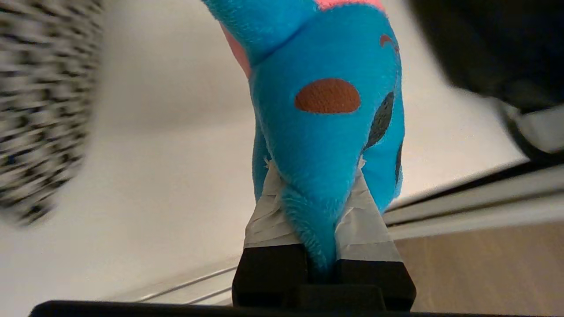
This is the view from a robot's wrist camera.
How far back from the lens is pixel <421, 76>? Use m. No need to be exact. Number only.
0.44

What's the as-the-crow-flies distance from pixel <526, 61> to pixel <65, 191>? Use m. No need to be exact. Number only.
0.57

Identify whichever of pixel <526, 61> and pixel <186, 120> lies farther from the camera.
pixel <526, 61>

Work out how far pixel <167, 54> is from pixel <503, 141>. Use m. No need to be exact. Number only.
0.50

How far is pixel <65, 191> from where the picture was taken? Use m. No need to be exact. Number only.
0.23

